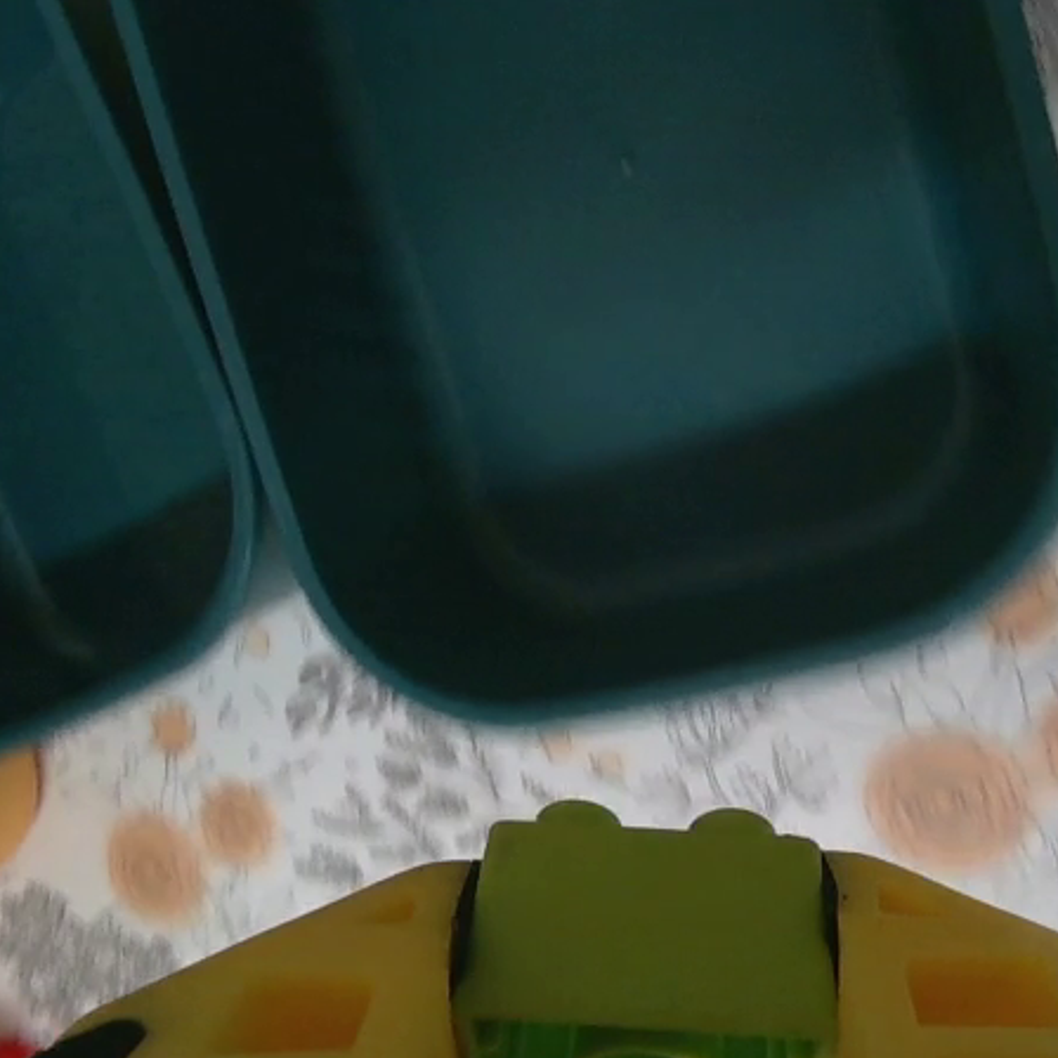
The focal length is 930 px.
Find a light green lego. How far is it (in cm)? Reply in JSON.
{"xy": [650, 974], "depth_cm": 7.3}
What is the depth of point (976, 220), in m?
0.196
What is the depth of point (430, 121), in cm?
24.1
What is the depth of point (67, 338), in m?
0.286
